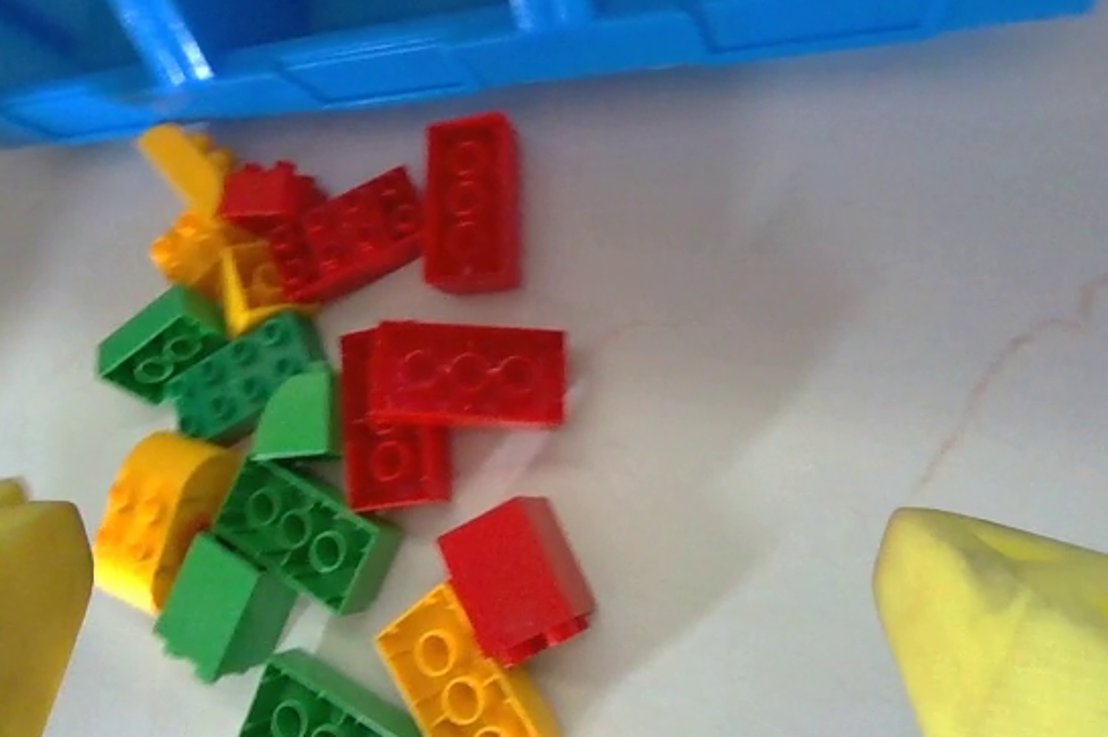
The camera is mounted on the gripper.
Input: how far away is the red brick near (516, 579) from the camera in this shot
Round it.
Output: The camera is 24 cm from the red brick near (516, 579).
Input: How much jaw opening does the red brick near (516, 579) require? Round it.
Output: Around 4 cm across.
